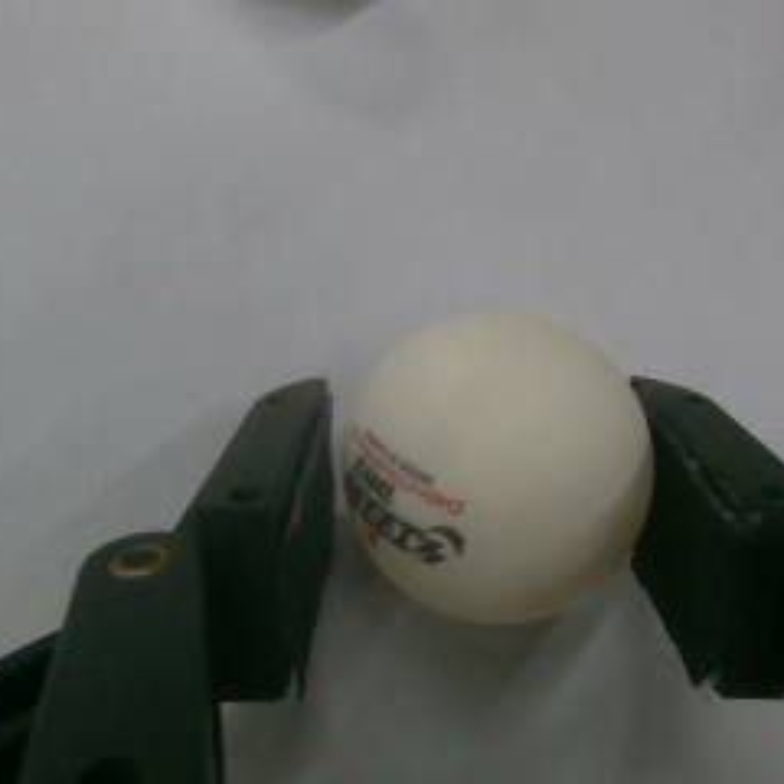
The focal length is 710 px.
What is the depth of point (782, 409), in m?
0.130
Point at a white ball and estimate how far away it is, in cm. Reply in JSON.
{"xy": [498, 445], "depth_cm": 6.8}
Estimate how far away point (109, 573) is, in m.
0.062
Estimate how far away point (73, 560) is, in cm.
10.2
